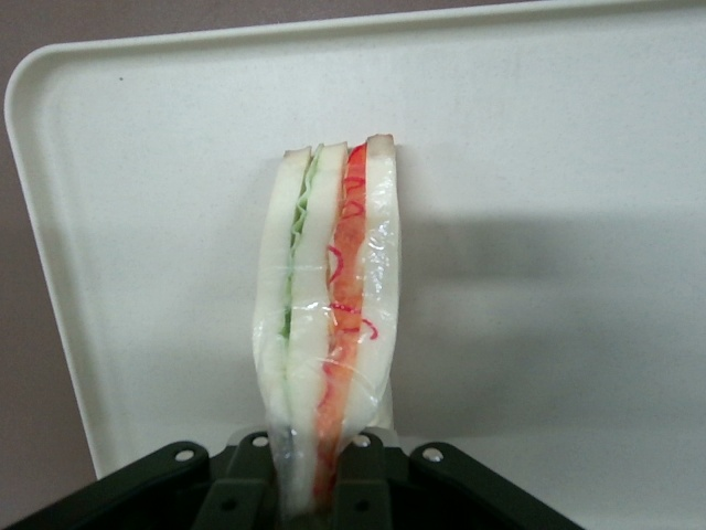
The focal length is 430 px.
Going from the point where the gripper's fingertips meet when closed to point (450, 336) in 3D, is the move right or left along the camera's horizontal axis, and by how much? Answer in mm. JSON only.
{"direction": "right", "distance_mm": 60}

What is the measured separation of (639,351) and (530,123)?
123 millimetres

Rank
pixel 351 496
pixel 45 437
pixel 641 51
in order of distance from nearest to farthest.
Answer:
pixel 351 496, pixel 641 51, pixel 45 437

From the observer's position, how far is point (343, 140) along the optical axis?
195 mm

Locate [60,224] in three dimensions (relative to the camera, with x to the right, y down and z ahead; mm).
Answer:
(-152, -24, 218)

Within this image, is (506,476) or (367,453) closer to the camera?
(367,453)

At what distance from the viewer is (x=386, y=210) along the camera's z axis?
0.151 m

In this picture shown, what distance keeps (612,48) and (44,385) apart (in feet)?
1.113

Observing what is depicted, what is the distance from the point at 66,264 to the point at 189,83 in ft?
0.378

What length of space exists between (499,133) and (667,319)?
0.396ft

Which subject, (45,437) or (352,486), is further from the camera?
(45,437)

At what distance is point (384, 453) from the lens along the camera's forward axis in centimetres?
11.3

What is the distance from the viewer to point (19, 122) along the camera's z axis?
0.202 meters

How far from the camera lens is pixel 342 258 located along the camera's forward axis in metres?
0.144

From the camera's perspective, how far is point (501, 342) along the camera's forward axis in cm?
21.3

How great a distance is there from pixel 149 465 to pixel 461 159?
0.537 ft

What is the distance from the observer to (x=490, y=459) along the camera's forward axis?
232 millimetres

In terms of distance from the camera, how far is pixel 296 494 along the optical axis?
0.115m

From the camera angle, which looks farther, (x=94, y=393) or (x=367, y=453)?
(x=94, y=393)

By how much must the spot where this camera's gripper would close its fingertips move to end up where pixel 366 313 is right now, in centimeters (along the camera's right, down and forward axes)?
(1.6, -3.9, -2.8)

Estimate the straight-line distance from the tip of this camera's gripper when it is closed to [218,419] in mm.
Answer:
107

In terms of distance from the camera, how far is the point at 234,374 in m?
0.233

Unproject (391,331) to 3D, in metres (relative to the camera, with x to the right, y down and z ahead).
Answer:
(0.011, 0.019, 0.135)

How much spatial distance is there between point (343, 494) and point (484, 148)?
0.507ft

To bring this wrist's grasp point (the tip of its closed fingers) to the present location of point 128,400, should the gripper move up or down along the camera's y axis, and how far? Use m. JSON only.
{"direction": "down", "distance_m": 0.022}

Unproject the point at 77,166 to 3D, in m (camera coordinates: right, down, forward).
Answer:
(-0.137, -0.052, 0.210)

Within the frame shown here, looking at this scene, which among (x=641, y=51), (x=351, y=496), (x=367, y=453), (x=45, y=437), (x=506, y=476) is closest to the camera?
(x=351, y=496)
